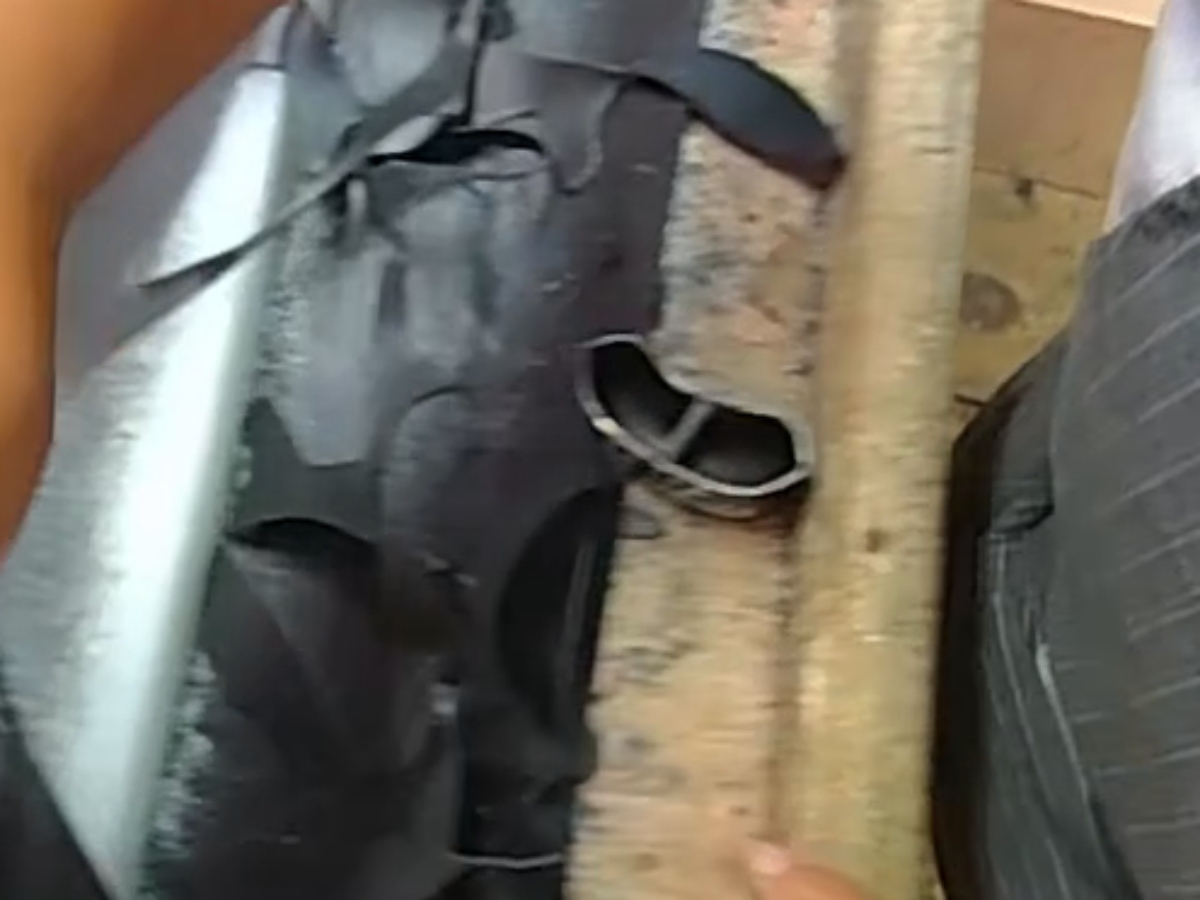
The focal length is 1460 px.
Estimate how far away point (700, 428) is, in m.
0.451
